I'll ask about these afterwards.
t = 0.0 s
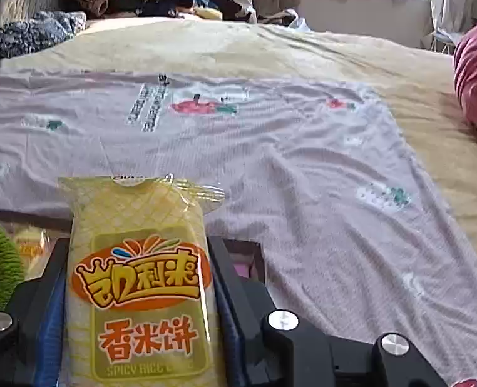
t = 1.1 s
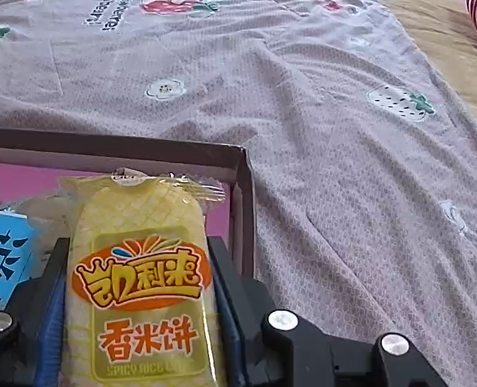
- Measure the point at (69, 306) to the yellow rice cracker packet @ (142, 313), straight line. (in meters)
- Approximately 0.019 m.
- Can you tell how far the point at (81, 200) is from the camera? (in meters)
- Approximately 0.104 m.
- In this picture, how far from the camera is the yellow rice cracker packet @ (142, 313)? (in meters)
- Depth: 0.088 m.
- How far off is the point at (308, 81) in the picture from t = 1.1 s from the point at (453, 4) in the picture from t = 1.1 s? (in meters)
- 0.785 m or so.
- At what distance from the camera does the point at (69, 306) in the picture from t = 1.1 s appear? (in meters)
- Approximately 0.086 m.
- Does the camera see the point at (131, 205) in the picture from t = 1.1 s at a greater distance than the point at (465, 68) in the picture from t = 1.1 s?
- No
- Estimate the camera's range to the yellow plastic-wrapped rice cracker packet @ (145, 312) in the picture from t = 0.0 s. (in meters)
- The yellow plastic-wrapped rice cracker packet @ (145, 312) in the picture from t = 0.0 s sits about 0.088 m away.
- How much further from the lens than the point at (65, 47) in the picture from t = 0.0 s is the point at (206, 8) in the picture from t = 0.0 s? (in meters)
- 0.709 m behind.
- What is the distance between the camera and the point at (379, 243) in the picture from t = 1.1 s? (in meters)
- 0.242 m.
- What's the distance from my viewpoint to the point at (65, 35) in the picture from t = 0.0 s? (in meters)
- Around 1.111 m.
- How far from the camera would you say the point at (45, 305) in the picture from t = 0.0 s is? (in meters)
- It's about 0.079 m away.
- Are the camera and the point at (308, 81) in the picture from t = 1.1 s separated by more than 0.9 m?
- No
